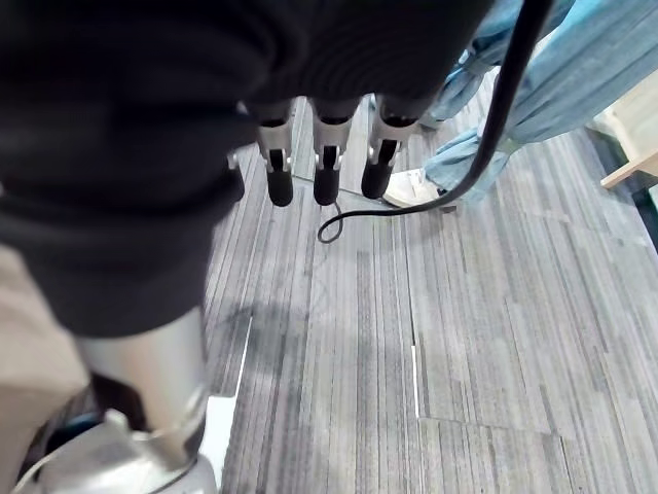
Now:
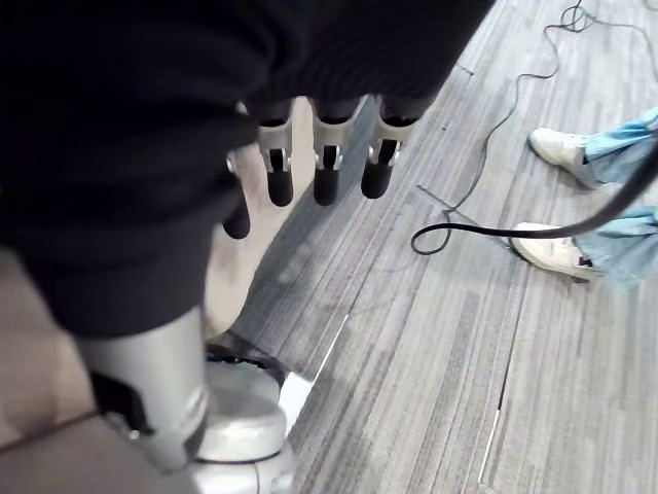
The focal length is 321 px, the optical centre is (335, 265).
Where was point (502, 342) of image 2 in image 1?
on the gripper
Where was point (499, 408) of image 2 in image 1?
on the gripper
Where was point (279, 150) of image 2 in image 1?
on the gripper
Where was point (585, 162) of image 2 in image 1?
moved
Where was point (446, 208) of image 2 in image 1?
moved
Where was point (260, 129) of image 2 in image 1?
on the gripper
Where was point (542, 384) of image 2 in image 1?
on the gripper
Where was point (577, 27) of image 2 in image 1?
out of view
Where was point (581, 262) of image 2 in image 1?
on the gripper
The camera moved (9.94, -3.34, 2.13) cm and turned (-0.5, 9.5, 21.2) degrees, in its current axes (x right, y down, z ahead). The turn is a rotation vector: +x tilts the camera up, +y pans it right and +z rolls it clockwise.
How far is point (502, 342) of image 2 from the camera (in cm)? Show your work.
Same point in image 1: it moves with the camera, so can't triangulate
Estimated depth ≈ 6.6 cm
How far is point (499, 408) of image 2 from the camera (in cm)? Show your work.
Same point in image 1: it moves with the camera, so can't triangulate
Estimated depth ≈ 7.6 cm
